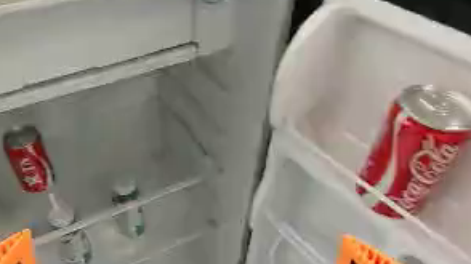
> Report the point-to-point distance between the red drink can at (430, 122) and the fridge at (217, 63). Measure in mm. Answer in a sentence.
The distance from the red drink can at (430, 122) to the fridge at (217, 63) is 326 millimeters.
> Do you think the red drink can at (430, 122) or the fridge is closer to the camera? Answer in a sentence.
In this photo, of the red drink can at (430, 122) and the fridge, the one closer to the camera is the red drink can.
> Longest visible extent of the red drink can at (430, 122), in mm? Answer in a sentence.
The longest side of the red drink can at (430, 122) is approximately 109 millimeters.
